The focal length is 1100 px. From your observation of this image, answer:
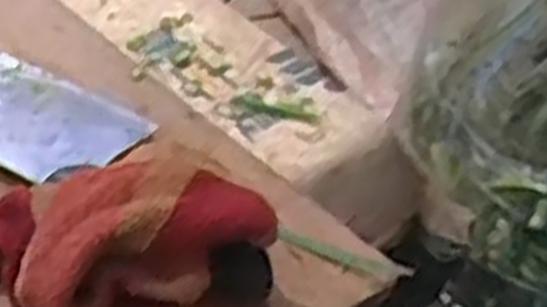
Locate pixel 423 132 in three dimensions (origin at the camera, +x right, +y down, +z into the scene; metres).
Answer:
(0.104, -0.014, 0.798)

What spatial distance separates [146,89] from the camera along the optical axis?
0.631 metres

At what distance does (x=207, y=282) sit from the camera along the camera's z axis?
18.92 inches

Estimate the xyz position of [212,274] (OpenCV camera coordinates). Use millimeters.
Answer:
(-28, 55, 502)

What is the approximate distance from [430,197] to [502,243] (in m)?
0.061

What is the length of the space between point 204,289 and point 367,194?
0.200 m

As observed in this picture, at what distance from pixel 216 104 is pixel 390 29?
0.768 metres

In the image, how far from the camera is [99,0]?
723 millimetres

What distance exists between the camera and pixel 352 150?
2.107 ft

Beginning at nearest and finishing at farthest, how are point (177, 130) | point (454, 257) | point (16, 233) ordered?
point (16, 233), point (177, 130), point (454, 257)

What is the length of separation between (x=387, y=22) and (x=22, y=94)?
85.8cm

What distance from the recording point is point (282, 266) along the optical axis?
536 millimetres

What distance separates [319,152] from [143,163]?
16.4cm

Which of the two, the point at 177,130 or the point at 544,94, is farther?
the point at 544,94

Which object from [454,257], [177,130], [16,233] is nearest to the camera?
[16,233]

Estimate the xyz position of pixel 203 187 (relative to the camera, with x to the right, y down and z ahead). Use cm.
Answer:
(-3.1, 1.5, 48.5)

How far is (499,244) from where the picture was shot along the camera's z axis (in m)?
0.727

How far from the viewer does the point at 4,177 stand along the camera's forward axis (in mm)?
552

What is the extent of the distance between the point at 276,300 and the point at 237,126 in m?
0.158

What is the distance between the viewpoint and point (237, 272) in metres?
0.508

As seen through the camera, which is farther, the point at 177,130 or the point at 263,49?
the point at 263,49

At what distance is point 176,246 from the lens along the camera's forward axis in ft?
1.537
